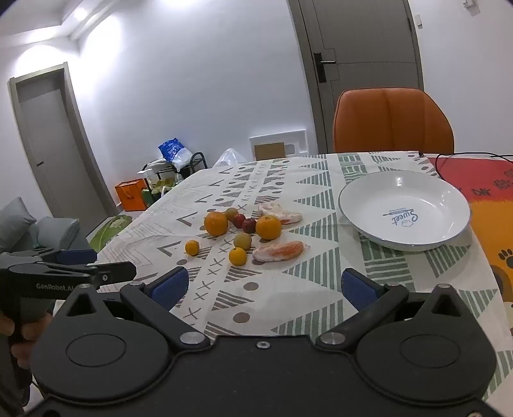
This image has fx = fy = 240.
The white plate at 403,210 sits 331 mm from the camera.
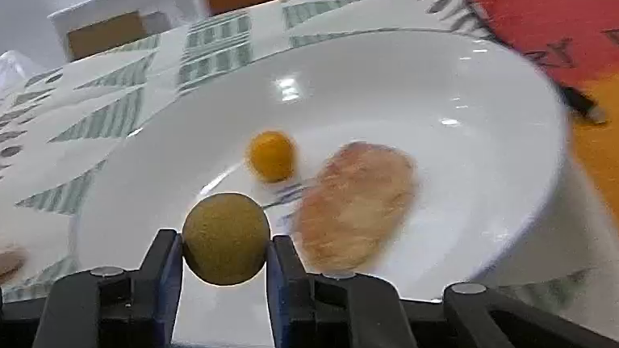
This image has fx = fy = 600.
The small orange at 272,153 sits 278 mm from the camera.
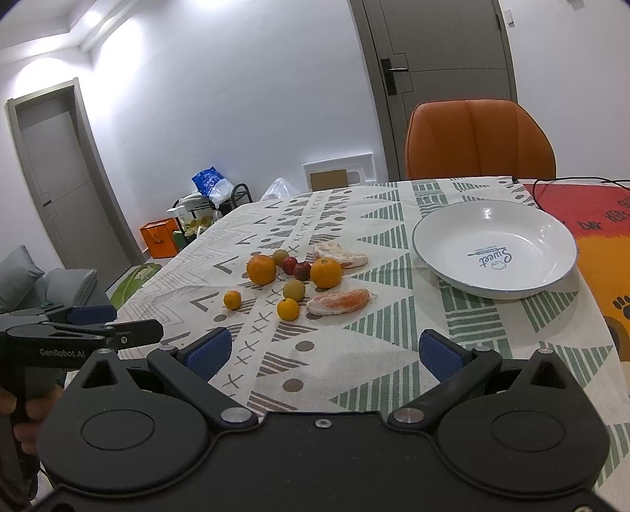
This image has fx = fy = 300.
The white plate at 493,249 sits 327 mm from the camera.
